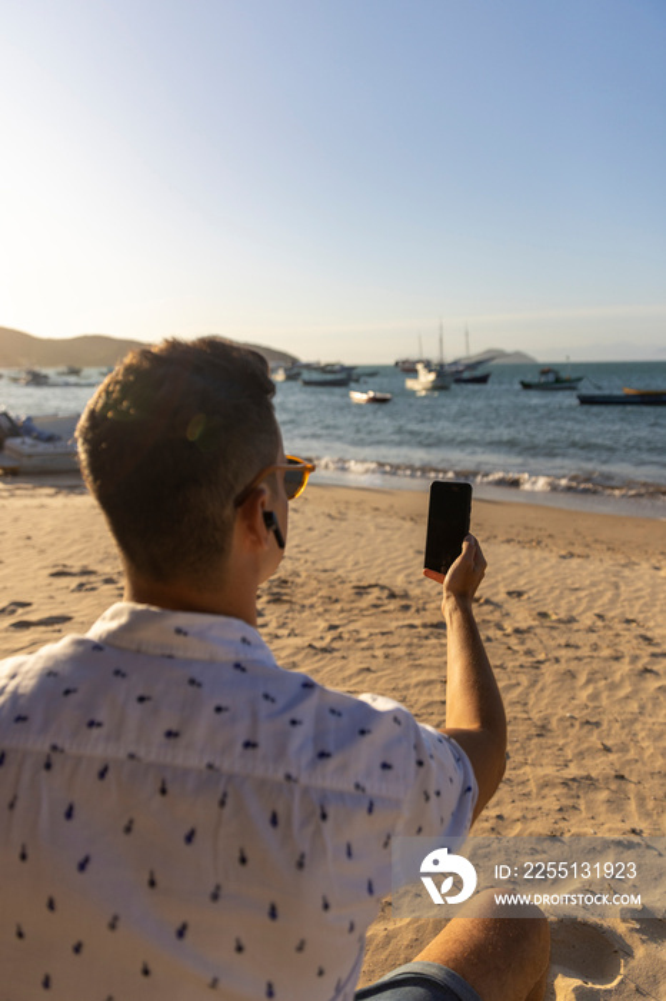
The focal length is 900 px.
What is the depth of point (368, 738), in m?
0.71
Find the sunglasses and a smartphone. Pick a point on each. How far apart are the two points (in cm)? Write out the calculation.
Sunglasses: at (290, 478), depth: about 89.4 cm
Smartphone: at (446, 524), depth: about 134.0 cm
Offset in the image plane: about 21.9 cm
Depth offset = 134.0 - 89.4 = 44.6 cm
Straight-line distance = sqrt(offset in the image plane^2 + depth offset^2) = sqrt(21.9^2 + 44.6^2) = 49.7 cm
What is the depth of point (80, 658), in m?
0.72
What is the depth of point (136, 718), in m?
0.69
